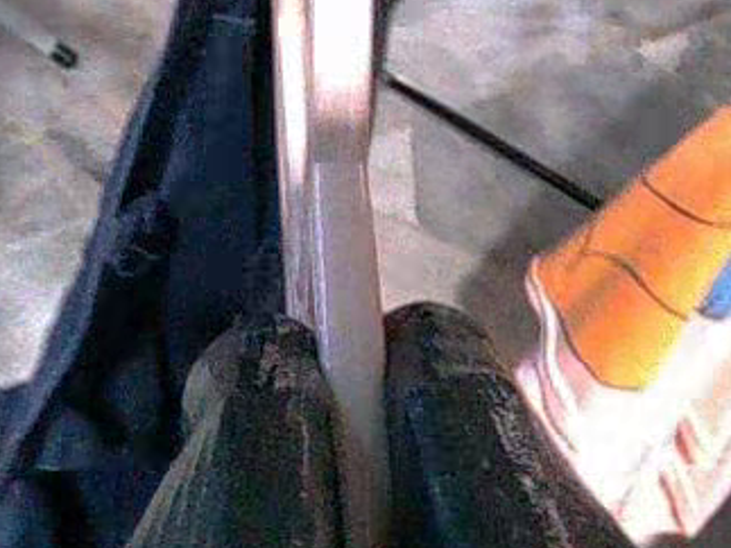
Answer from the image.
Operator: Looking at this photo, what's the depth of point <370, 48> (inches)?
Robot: 3.5 in
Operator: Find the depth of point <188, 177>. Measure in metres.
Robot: 0.164 m
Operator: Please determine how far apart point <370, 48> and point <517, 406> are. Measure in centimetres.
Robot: 3.8 cm
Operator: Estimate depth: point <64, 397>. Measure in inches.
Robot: 7.1 in
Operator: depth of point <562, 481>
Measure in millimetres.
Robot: 68 mm
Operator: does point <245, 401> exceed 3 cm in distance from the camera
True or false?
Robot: True
